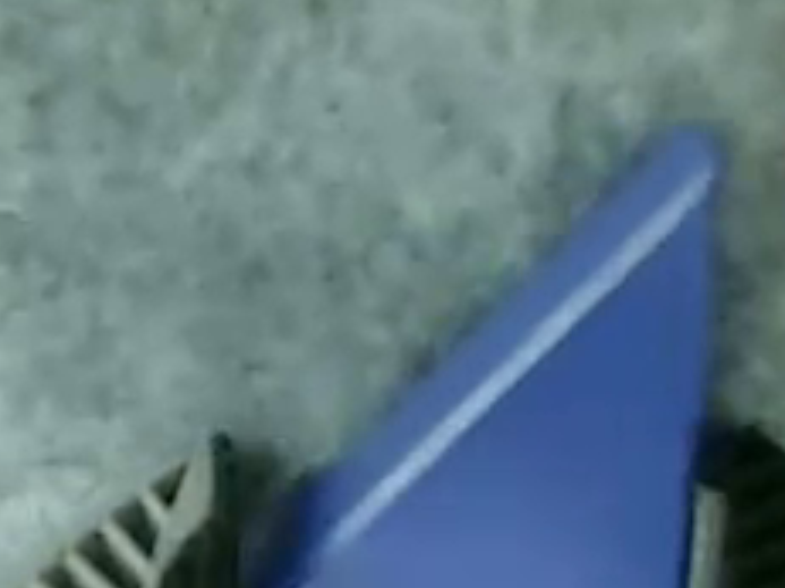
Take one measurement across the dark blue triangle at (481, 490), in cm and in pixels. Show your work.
Physical size ~ 2.9 cm
Edges: (313, 479), (693, 506)
Size in pixels = sqrt((693 - 313)**2 + (506 - 479)**2) = 381 px
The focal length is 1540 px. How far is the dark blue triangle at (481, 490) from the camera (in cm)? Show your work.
Depth = focal length * physical size / size in pixels = 1540 * 2.9 / 381 = 11.7 cm
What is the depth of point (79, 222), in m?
0.11
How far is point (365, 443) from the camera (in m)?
0.12
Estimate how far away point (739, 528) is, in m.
0.11
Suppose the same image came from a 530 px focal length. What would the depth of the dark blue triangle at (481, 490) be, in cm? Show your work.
Depth = focal length * physical size / size in pixels = 530 * 2.9 / 381 = 4.0 cm
